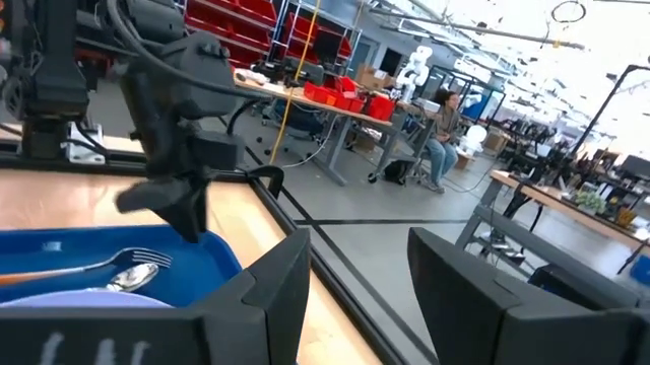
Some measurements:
> By how much, and which way, is the tray seen at (42, 248) off to the side of the gripper? Use inches.
13.7 left
> How far is the fingertip position from the fork? Use inches. Leave out the unit.
16.1
> In the direction the fingers point, how far is the tray seen at (42, 248) ahead of the jaws? Use inches. Leave out the unit.
9.2
> Based on the wrist camera, what up or down move of the end effector aligns it with the tray seen at (42, 248)? Use inches.
5.9 down
